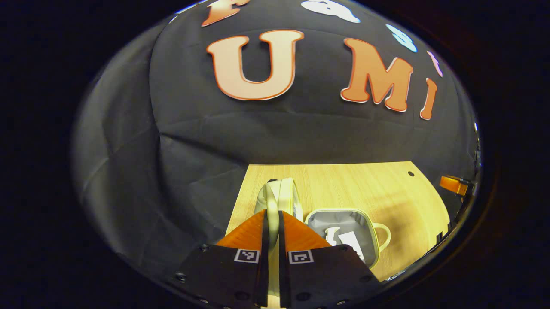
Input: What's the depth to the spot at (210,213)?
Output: 75.7 cm.
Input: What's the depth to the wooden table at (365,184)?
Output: 54.0 cm.
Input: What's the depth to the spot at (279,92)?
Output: 42.9 cm.
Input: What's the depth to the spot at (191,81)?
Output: 38.9 cm.
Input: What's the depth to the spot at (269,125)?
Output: 54.8 cm.
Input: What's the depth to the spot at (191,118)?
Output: 51.1 cm.
